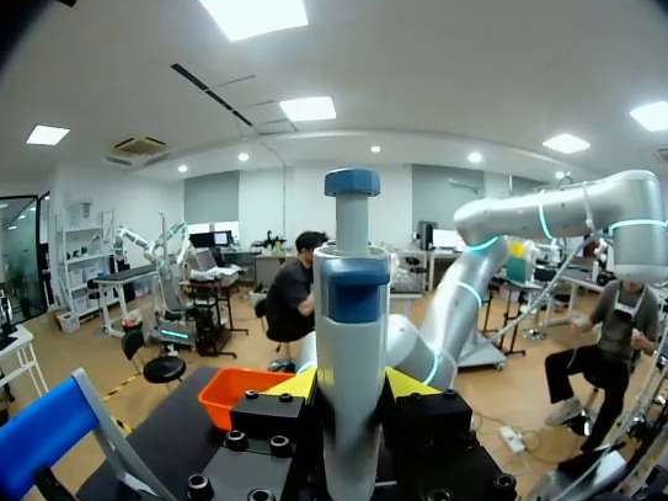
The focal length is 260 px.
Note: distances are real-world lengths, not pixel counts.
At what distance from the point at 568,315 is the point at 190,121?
5.812m

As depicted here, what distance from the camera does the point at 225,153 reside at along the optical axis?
404.7cm

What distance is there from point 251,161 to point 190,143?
57.45 inches

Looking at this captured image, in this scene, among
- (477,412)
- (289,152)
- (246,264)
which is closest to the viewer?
(477,412)

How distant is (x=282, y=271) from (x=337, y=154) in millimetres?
3368

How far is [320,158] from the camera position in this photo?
4895 millimetres

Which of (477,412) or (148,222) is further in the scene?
(148,222)

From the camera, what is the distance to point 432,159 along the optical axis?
464.2cm

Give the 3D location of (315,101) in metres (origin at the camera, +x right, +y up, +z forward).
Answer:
(-0.222, 1.652, 2.556)

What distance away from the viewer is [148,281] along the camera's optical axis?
4408mm

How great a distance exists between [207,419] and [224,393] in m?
0.084

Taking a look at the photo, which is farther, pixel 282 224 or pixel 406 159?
pixel 282 224

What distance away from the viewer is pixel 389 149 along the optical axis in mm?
4290

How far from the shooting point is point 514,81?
163.9 centimetres

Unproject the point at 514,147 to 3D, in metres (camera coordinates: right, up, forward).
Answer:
(2.931, 1.795, 3.322)

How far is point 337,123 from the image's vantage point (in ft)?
11.014

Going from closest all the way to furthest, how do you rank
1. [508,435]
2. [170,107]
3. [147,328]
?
[508,435] → [170,107] → [147,328]

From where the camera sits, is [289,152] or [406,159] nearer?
[289,152]

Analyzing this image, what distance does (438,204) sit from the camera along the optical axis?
203.57 inches

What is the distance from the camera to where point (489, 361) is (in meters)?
1.816

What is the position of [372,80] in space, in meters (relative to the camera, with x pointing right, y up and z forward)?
(0.345, 1.687, 2.167)

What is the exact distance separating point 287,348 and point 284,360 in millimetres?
177

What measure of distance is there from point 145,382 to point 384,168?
524.2cm
